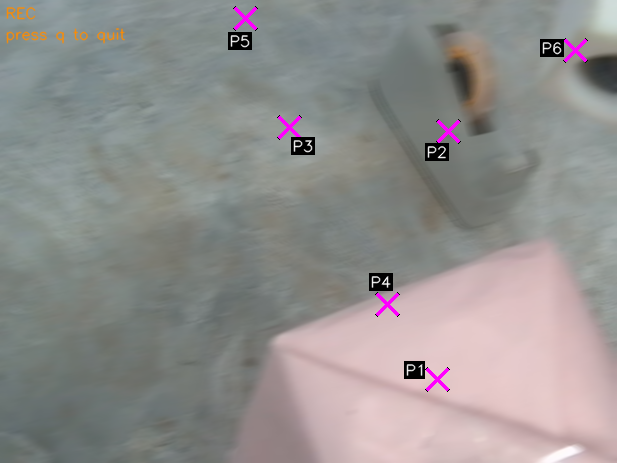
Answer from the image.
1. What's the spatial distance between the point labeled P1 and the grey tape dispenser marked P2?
Roughly 22.2 cm.
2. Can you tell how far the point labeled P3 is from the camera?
30.2 cm, roughly.
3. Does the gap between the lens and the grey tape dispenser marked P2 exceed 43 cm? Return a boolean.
False
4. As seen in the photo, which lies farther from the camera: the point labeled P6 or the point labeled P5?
The point labeled P5 lies farther out.
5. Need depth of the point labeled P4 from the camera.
The point labeled P4 sits about 10.0 cm away.
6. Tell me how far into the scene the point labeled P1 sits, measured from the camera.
Somewhere near 9.2 cm.
